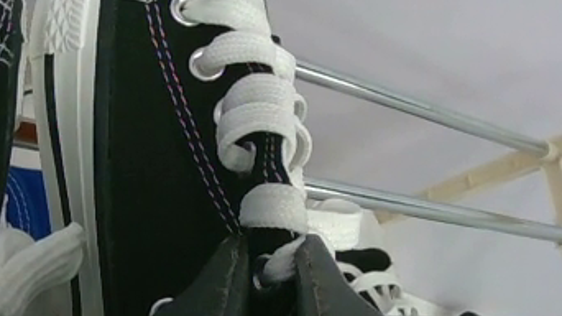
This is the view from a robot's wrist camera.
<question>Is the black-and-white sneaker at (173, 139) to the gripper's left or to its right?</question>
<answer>Left</answer>
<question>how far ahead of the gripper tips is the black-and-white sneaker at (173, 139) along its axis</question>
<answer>~2.2 cm</answer>
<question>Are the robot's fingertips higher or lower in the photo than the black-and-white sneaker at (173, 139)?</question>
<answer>Lower</answer>
